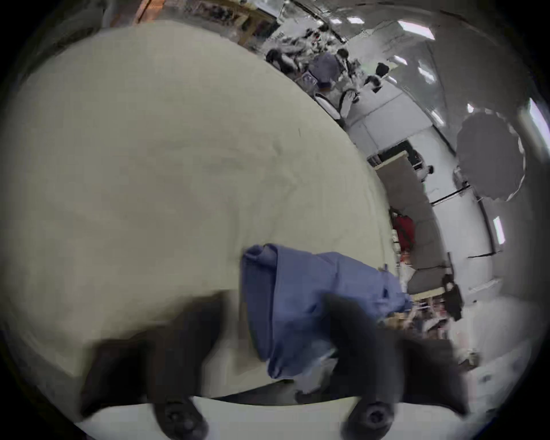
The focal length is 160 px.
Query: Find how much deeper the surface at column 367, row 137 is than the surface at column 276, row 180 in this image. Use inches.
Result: 91.0 in.
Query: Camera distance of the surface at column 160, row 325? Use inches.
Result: 3.3 in.
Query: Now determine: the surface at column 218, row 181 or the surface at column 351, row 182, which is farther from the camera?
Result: The surface at column 351, row 182.
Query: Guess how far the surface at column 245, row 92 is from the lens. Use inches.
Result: 11.7 in.
